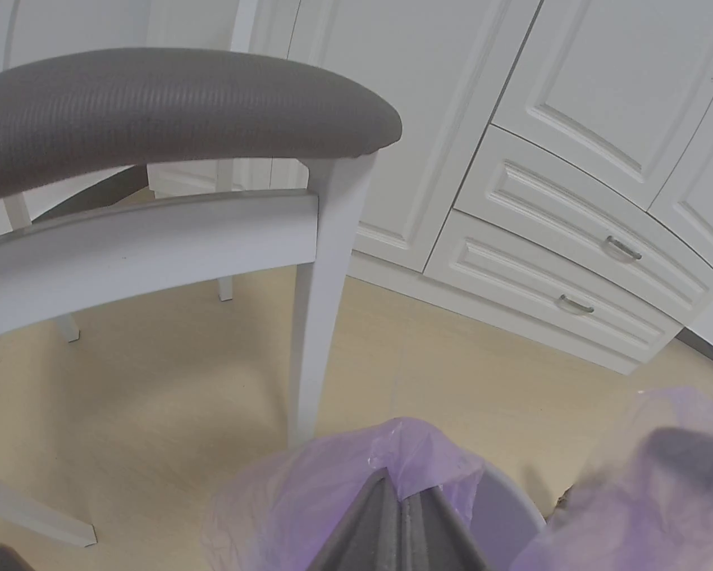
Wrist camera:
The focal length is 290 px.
From where the picture was taken, pixel column 466, row 184 is about 547 mm away.
From where the picture was taken, pixel column 413, row 377 is about 545 mm away.
From where the picture was taken, pixel column 411, row 191 is about 590 mm away.
From where the picture was taken, pixel column 548, row 348 is about 706 mm away.
From where the picture was taken, pixel column 183, row 487 is about 313 mm away.
